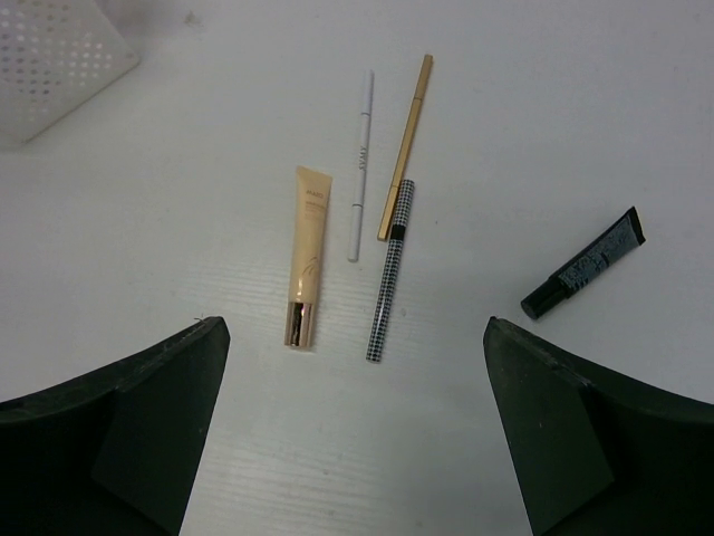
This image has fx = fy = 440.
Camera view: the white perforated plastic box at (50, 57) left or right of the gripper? For the white perforated plastic box at (50, 57), it's left.
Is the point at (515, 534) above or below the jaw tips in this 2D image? The point at (515, 534) appears below the jaw tips in the 2D image.
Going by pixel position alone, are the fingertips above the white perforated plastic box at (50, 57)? No.
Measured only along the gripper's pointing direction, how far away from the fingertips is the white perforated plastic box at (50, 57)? Around 9.3 inches to go.
